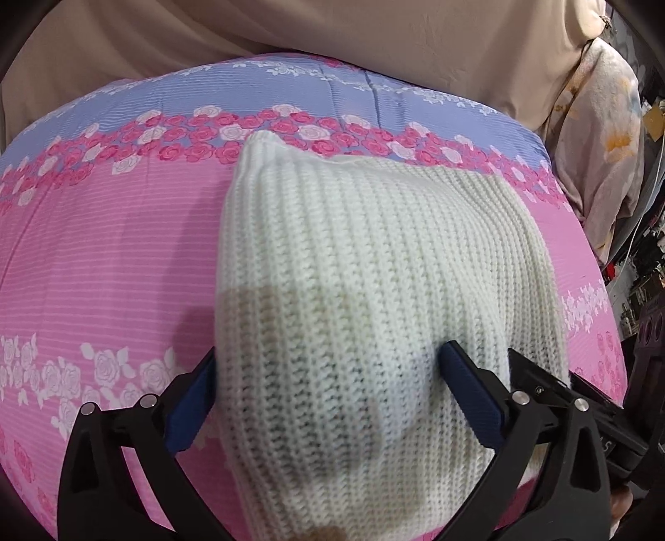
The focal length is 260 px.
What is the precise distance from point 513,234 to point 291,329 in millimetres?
164

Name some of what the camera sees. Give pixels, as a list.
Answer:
- pale floral cloth (599, 137)

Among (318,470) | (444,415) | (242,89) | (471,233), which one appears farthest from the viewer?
(242,89)

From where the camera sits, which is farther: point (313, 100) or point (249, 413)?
point (313, 100)

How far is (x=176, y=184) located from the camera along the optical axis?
18.5 centimetres

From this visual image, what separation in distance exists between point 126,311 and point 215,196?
0.113 meters

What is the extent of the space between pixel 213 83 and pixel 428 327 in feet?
1.330

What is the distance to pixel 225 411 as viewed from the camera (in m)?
0.085

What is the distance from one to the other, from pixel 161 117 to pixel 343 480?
390 millimetres

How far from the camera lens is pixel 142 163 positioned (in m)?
0.189

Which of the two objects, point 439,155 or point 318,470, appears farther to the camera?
point 439,155

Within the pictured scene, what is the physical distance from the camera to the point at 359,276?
103 mm

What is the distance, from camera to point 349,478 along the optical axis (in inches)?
3.09

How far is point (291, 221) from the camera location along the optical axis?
0.347 ft

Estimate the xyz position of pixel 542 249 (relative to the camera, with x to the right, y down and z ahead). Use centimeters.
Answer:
(15.8, -1.7, 14.3)

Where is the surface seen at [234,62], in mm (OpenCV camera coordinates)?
(-159, -346, 293)

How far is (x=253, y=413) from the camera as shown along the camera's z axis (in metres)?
0.080

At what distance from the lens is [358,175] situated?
13.0 centimetres
